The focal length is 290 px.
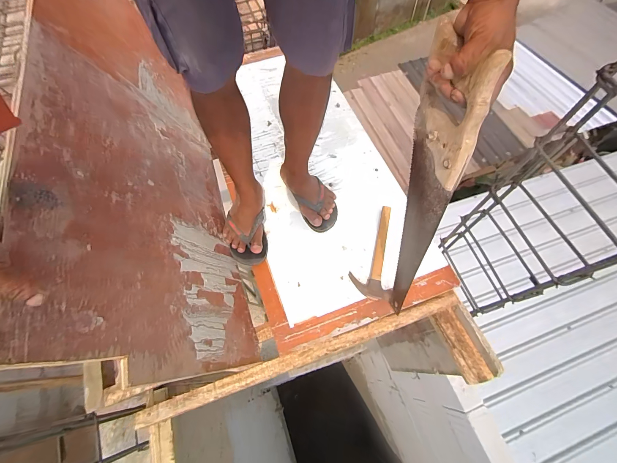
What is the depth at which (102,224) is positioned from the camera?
0.434m

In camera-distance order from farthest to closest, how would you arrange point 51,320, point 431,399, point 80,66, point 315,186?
1. point 431,399
2. point 315,186
3. point 80,66
4. point 51,320

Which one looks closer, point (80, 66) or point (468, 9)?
point (468, 9)

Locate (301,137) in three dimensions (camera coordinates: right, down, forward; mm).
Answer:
(-16, -211, 638)

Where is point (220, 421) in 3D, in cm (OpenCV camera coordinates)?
(-32.0, 69.1, 103.9)

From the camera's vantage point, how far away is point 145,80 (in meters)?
0.741

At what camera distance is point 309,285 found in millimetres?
723

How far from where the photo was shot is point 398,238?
0.755 meters

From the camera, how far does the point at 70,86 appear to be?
0.495 m

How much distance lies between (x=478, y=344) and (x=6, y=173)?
917 mm

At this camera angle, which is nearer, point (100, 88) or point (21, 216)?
point (21, 216)

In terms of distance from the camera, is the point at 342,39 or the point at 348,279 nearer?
the point at 342,39

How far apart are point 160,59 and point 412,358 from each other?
1395 millimetres

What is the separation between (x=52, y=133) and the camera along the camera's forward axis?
41.8cm

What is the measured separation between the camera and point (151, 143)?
0.639 metres

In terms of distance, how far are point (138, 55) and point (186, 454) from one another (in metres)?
1.124

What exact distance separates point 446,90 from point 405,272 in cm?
34.2

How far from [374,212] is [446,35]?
491 mm

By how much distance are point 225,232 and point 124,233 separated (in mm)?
300

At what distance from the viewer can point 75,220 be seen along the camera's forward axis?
394mm

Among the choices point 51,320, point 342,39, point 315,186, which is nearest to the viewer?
point 51,320

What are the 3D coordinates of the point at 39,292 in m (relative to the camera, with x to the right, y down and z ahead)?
(-0.269, 0.061, 0.286)

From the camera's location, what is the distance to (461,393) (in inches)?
37.08
